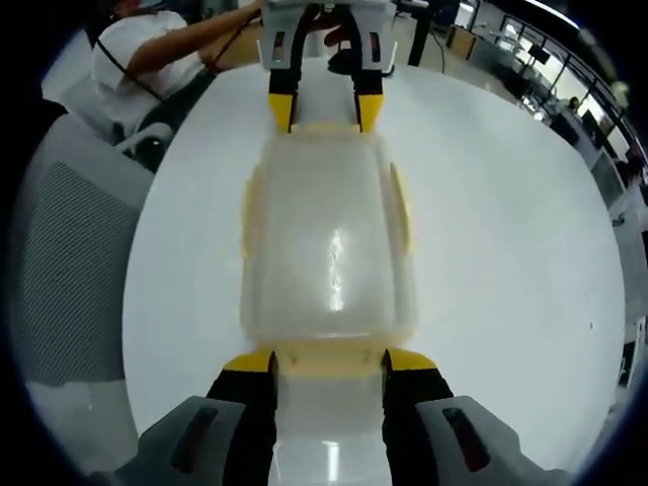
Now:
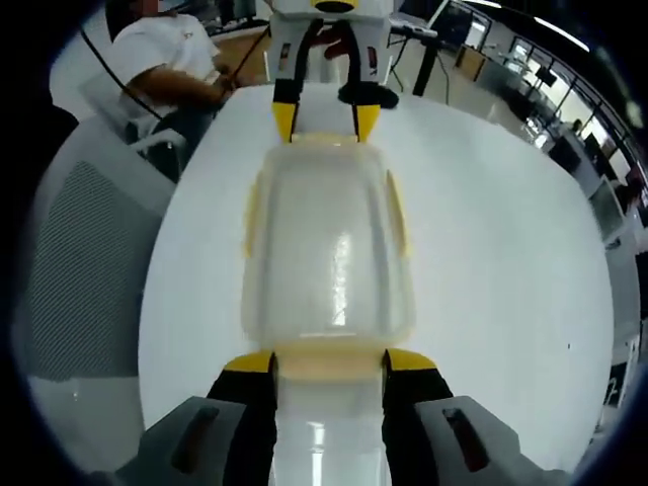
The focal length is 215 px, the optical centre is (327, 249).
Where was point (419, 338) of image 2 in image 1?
[441, 330]
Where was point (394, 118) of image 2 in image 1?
[392, 91]
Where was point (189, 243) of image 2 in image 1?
[171, 236]
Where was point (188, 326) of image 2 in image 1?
[173, 330]
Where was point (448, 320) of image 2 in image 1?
[471, 307]
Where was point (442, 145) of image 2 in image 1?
[446, 115]
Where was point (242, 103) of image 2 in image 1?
[227, 87]
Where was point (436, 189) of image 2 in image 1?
[445, 159]
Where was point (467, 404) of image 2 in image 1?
on the gripper
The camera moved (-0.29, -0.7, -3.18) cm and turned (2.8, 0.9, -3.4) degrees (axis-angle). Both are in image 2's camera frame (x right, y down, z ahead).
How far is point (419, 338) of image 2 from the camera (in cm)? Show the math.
Match in image 1: (441, 330)
Lens distortion: too large to triangulate
Depth ≈ 16.3 cm
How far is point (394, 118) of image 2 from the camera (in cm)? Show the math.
Match in image 1: (392, 91)
Lens distortion: too large to triangulate
Depth ≈ 28.2 cm
